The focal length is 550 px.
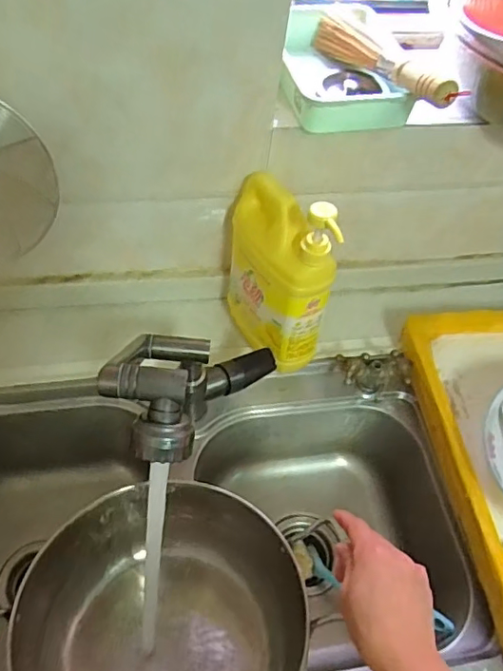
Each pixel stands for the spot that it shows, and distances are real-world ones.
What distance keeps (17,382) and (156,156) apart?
334 millimetres

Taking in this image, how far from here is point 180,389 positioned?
1.332ft

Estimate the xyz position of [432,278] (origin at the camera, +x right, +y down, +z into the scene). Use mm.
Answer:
(278, -86, 854)

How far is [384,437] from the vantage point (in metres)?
0.760

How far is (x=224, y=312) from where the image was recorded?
78.8cm

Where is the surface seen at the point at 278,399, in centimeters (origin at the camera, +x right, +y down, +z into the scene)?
(3.6, 8.6, 73.4)

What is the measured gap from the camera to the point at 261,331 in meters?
0.679

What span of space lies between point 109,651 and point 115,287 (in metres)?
0.440

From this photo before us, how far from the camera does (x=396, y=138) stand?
2.078 ft

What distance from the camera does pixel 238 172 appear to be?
0.637 metres

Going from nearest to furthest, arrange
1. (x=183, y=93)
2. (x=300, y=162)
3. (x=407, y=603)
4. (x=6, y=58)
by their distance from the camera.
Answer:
(x=407, y=603)
(x=6, y=58)
(x=183, y=93)
(x=300, y=162)

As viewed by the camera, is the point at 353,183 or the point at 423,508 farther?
the point at 423,508

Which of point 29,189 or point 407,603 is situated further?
point 29,189

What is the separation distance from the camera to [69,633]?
518 millimetres

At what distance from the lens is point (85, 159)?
59.4cm

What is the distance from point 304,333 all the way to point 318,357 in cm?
12.6

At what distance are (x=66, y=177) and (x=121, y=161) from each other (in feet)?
0.210

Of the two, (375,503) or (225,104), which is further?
(375,503)

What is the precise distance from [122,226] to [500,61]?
0.459 meters

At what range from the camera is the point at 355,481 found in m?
0.781

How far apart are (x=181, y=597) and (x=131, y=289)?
40.1 cm

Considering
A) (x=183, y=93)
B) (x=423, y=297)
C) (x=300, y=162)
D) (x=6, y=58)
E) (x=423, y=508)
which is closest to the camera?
(x=6, y=58)

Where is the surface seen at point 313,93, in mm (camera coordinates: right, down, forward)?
(69, -270, 626)
